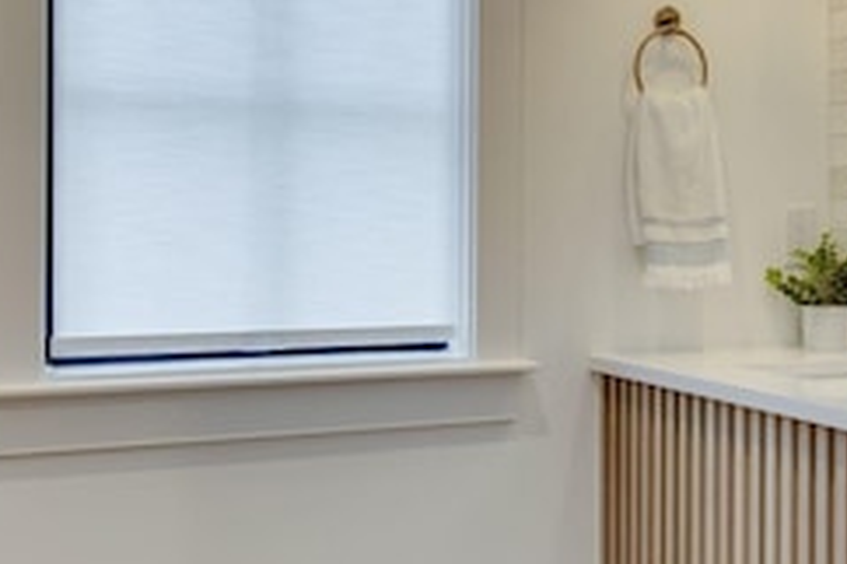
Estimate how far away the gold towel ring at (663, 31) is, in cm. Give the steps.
Endpoints: (675, 5), (638, 93)
Real span ≈ 19.6 cm
Apparent span = √((675 − 638)² + (93 − 5)²) = 95 px
Focal length ≈ 1020 px
Depth = focal length × real span ÷ apparent span = 1020 × 19.6 ÷ 95 = 210.4 cm
